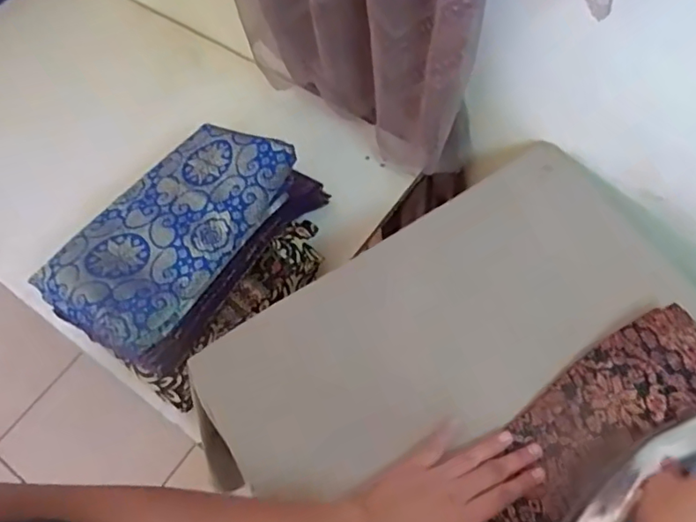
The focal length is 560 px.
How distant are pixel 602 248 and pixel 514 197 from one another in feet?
0.419

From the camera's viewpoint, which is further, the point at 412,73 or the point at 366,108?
the point at 366,108

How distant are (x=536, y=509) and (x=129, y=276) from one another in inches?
18.24

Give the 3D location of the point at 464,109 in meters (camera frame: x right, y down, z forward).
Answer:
(0.144, -0.186, 0.693)

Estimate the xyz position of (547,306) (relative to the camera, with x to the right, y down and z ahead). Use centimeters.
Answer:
(24.6, 5.6, 69.5)

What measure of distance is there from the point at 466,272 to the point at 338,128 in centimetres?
30.6

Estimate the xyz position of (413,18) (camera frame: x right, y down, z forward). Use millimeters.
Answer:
(67, -247, 575)

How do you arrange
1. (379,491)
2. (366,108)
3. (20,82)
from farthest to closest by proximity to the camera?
(20,82), (366,108), (379,491)

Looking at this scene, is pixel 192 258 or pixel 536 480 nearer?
pixel 536 480

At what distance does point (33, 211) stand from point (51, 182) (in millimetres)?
56

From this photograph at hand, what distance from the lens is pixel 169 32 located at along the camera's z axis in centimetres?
99.5

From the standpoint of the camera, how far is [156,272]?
62.2 cm

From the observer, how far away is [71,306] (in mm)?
611

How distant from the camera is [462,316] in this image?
0.694 meters

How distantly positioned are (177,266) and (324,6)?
1.075ft

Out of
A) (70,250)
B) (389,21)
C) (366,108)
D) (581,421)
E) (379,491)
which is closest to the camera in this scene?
(379,491)

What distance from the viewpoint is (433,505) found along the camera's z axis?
18.05 inches

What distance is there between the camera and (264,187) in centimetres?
65.3

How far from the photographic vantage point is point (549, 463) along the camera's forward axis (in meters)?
0.493

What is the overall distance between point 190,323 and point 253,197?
160 millimetres

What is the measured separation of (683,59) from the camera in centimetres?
49.8

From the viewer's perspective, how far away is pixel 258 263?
0.671 meters

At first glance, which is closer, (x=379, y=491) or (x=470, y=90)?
(x=379, y=491)
